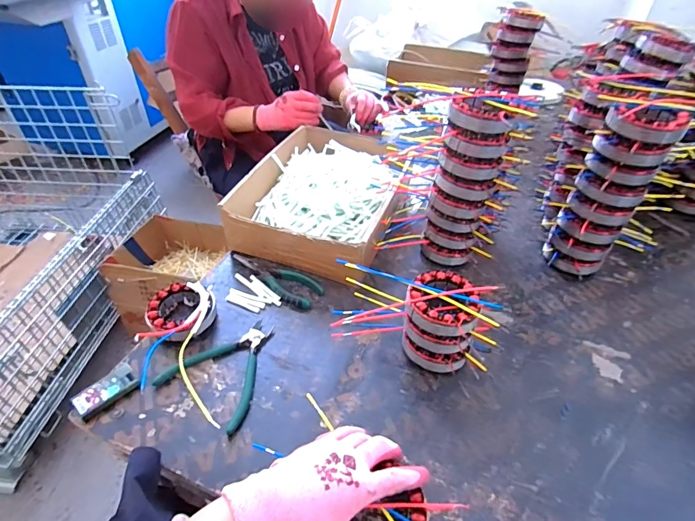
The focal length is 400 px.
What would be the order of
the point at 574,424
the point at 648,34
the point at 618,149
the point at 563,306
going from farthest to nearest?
1. the point at 648,34
2. the point at 563,306
3. the point at 618,149
4. the point at 574,424

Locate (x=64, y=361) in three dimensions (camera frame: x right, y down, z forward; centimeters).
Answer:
(-69.2, 24.6, 96.1)

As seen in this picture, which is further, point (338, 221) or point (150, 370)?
point (338, 221)

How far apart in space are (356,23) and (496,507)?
1631 millimetres

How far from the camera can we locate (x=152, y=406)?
0.460 m

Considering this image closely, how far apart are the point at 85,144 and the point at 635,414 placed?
141.8 cm

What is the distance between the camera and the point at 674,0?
1.142 meters

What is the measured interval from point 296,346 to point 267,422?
0.106m

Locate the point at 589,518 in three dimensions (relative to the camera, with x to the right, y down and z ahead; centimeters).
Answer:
(23.6, 25.2, 39.6)

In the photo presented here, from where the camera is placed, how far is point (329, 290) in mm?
610

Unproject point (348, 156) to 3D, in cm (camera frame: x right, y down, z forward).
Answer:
(0.1, -20.0, 76.9)

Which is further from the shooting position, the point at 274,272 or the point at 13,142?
the point at 13,142

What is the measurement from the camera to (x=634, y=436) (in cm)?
46.2

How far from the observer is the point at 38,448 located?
933 mm

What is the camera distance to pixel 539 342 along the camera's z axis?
551 mm

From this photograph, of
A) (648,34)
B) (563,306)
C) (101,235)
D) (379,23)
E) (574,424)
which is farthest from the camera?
(379,23)

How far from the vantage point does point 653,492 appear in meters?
0.419

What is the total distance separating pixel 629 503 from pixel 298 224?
55.0 centimetres

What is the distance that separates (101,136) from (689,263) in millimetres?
1406

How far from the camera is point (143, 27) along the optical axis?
1.748 m

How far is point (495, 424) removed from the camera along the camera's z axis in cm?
46.2

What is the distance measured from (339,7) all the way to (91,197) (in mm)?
1354

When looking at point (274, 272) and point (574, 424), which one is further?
point (274, 272)
